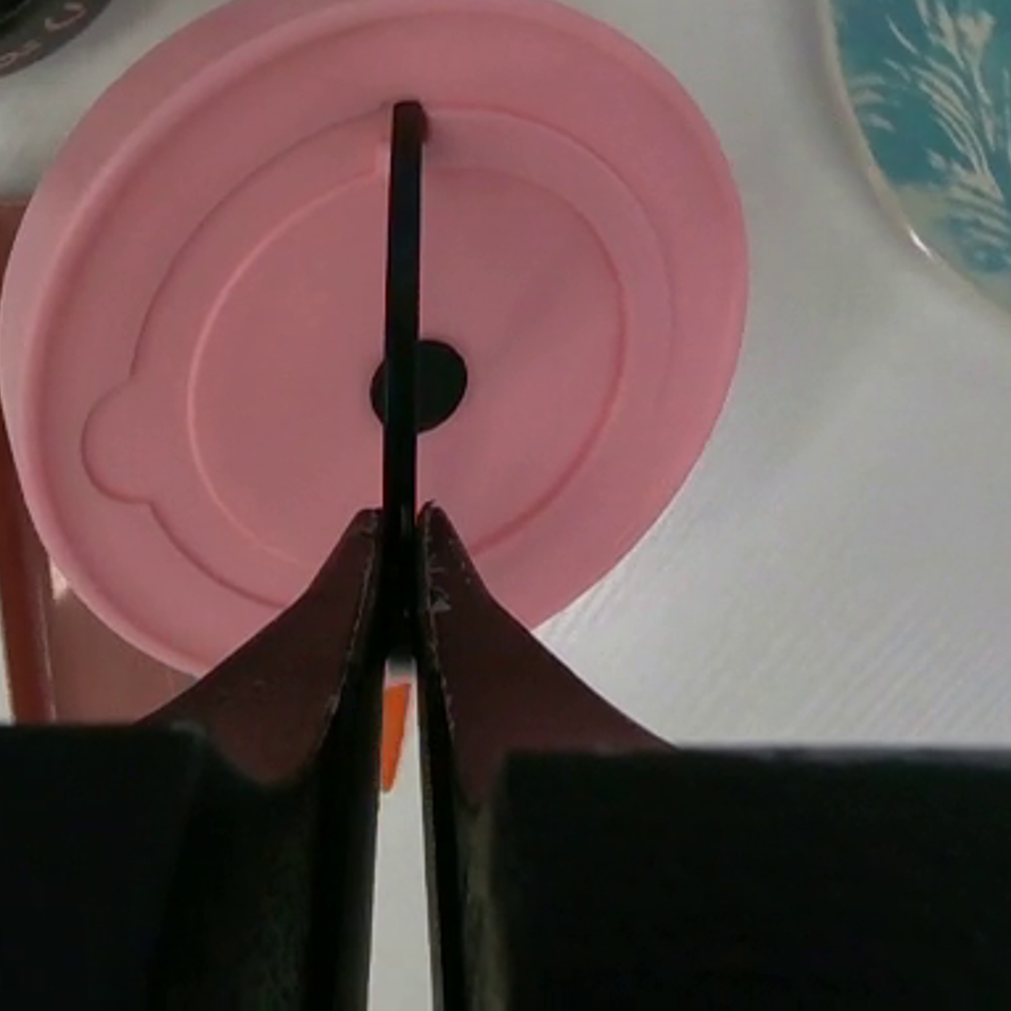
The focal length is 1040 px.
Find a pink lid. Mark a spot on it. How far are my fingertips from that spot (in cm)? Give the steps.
Where the fingertips would meet: pixel (398, 527), depth ≈ 14.9 cm
Pink lid: pixel (194, 291), depth ≈ 14.3 cm
Ahead = object depth − fingertip depth = 14.3 − 14.9 = -0.6 cm
Right of the fingertips ≈ -2.8 cm
Down from the fingertips ≈ -3.3 cm
Total distance = √(ahead² + right² + down²) = √((-0.6)² + (-2.8)² + (-3.3)²) = 4.4 cm
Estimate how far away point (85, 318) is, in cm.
13.6
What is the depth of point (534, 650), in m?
0.095
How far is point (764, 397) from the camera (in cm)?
29.1
